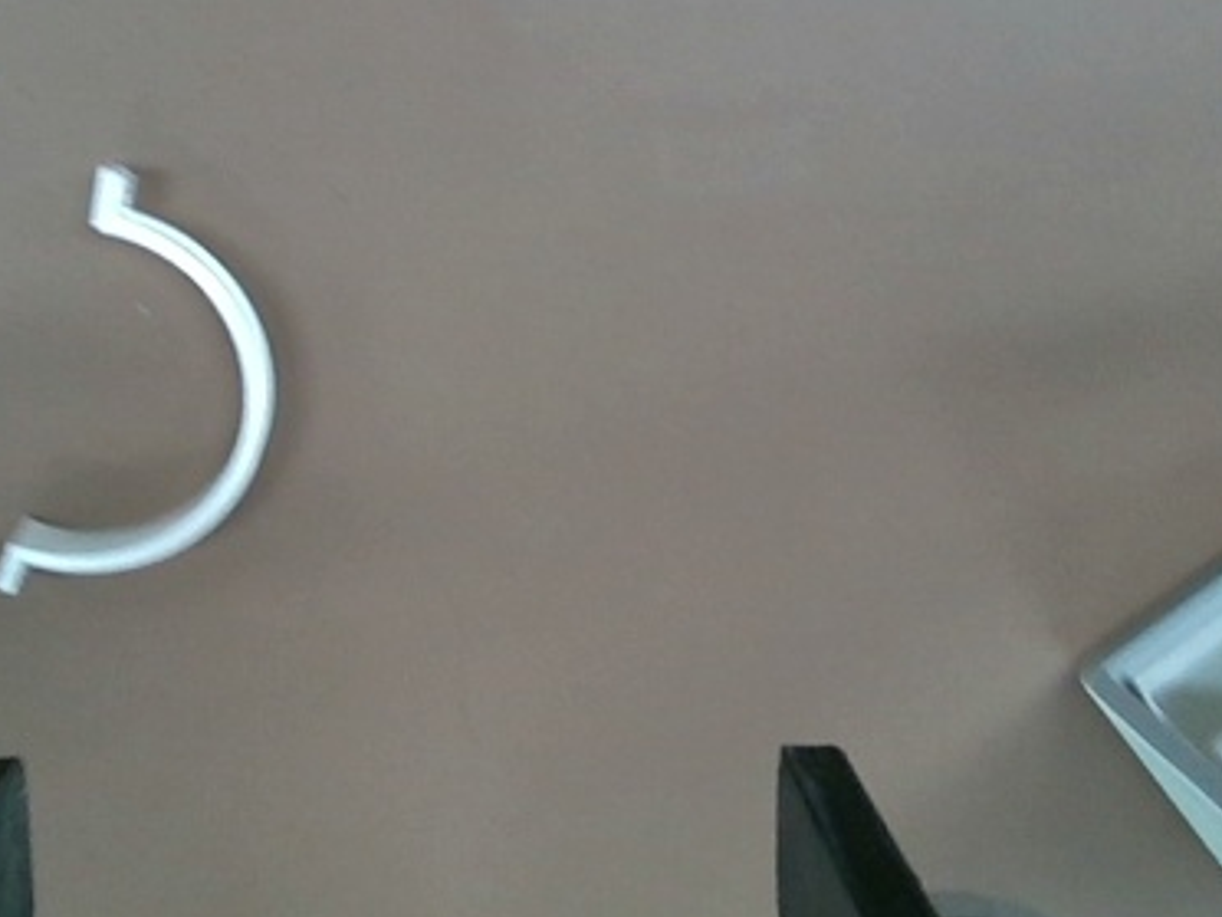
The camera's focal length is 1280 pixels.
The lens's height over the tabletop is 21.6 in.
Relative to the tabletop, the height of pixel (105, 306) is 0.0 in.
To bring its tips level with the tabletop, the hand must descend 15.7 in.
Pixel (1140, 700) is 1.3 in above the tabletop.
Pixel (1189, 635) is 0.9 in above the tabletop.
